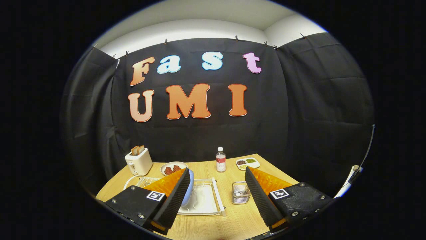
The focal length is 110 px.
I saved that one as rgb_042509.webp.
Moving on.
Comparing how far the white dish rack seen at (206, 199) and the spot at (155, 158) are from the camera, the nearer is the white dish rack seen at (206, 199).
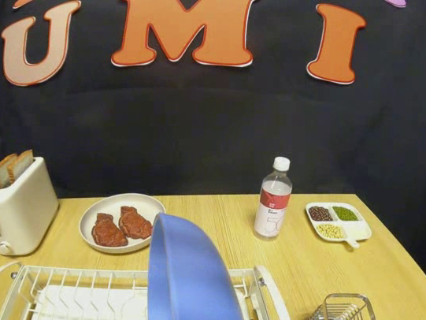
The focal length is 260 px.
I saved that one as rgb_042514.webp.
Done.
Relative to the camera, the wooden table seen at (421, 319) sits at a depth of 25.6 cm.
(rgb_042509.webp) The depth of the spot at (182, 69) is 76.1 cm.
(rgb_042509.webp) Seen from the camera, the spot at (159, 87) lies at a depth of 75.3 cm.
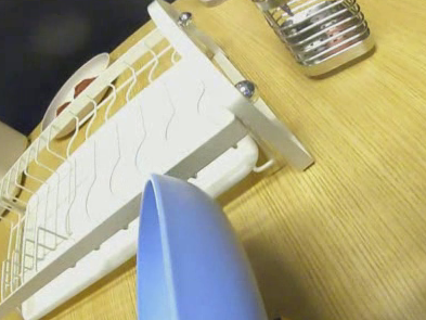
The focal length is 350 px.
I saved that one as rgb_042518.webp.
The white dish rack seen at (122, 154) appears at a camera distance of 38.4 cm.
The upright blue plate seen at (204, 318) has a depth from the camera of 8.6 cm.
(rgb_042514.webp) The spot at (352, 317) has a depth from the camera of 24.7 cm.
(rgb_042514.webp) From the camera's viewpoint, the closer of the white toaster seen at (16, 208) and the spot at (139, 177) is the white toaster seen at (16, 208).
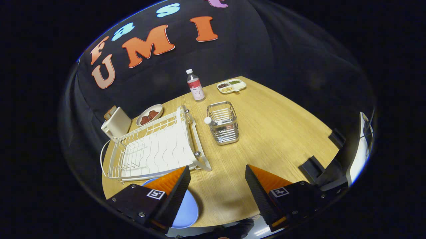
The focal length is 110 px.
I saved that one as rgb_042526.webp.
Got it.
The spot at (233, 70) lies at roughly 71.7 cm from the camera.
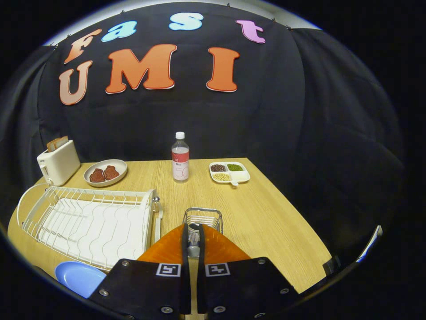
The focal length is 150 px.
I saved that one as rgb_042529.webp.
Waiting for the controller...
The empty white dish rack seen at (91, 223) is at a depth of 23.7 cm.
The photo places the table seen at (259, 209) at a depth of 38.5 cm.
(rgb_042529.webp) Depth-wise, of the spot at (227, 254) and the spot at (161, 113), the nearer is the spot at (227, 254).
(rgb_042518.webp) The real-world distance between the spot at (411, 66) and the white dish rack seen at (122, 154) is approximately 30.0 cm.
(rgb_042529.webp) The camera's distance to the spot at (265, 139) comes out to 79.2 cm.
